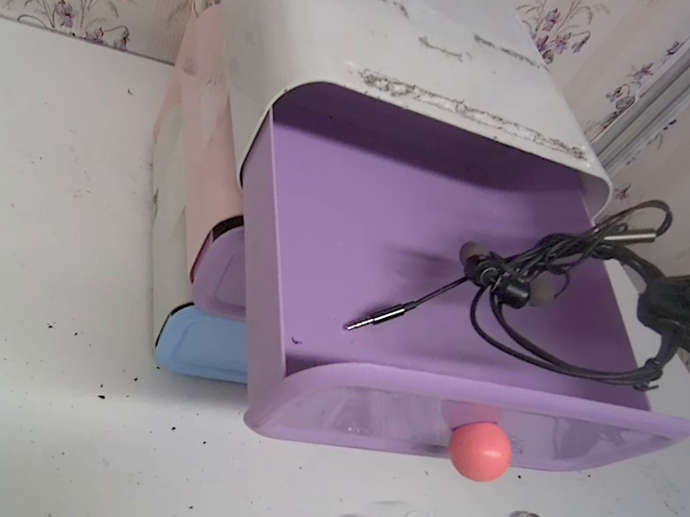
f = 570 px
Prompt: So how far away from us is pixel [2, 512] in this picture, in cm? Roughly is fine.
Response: 27 centimetres

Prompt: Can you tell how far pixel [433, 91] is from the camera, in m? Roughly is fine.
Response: 0.29 metres

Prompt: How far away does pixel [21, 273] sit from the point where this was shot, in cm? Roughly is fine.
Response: 37 centimetres

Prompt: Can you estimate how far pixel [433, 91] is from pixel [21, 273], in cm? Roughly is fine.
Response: 28 centimetres

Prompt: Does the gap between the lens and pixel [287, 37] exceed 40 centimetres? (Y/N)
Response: N

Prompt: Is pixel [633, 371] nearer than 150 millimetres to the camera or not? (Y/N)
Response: N

